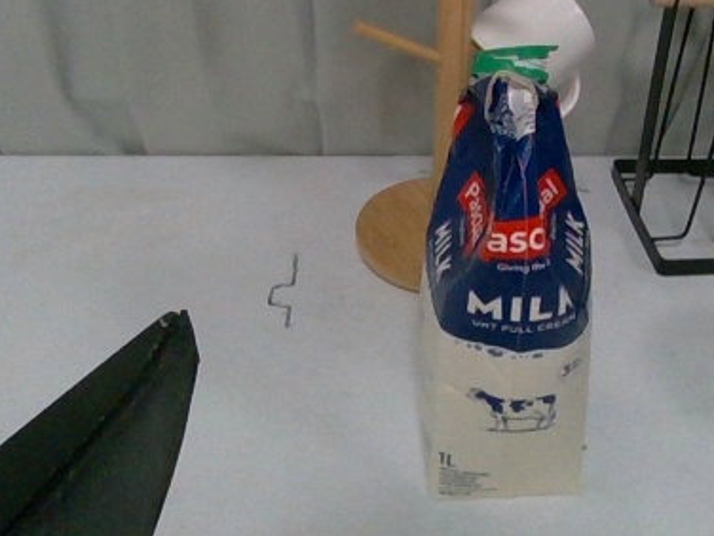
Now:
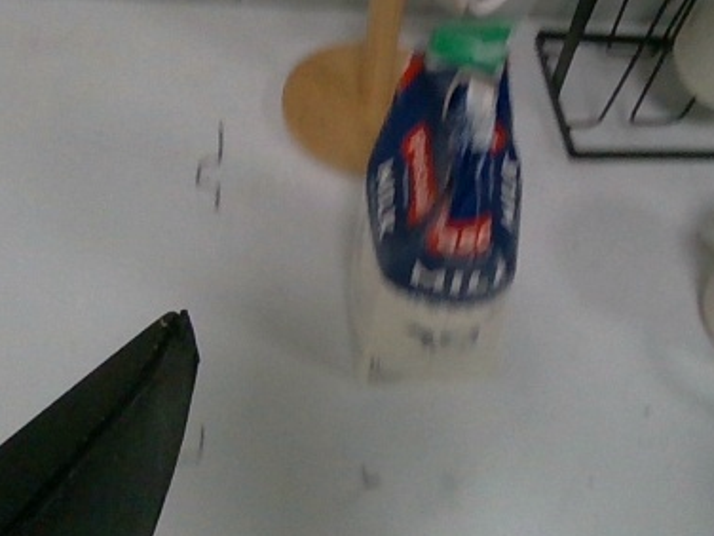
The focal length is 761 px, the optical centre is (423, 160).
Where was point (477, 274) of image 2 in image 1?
[537, 302]
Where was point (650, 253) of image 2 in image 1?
out of view
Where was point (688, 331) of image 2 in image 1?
out of view
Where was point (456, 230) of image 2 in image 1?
[505, 234]
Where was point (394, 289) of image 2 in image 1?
[453, 336]
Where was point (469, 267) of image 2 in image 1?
[527, 286]
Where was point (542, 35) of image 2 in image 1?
[617, 164]
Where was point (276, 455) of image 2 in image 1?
out of view
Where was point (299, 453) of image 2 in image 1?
out of view
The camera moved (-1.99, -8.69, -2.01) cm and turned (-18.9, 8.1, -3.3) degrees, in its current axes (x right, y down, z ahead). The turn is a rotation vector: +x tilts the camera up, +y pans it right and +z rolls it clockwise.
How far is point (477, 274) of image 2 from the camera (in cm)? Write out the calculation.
In image 1: (537, 302)
Lens distortion: small
With the camera's turn undone = (537, 302) rotated by (18.9, -8.1, 3.3) degrees = (426, 51)
Shift in y = 51 - 274 = -223 px
Pixels from centre = 51 - 160 = -109 px
Depth = (focal length × move down - pixels from centre × move ahead) / shift = (761 × (-8.69) - (-109) × (-2.01)) / (-223) = (-6613.09 - 219.09) / (-223) = -6832.18 / (-223) = 30.6 cm
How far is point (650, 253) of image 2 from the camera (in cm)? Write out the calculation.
In image 1: out of view, so can't triangulate
Depth by eye ≈ 49.5 cm
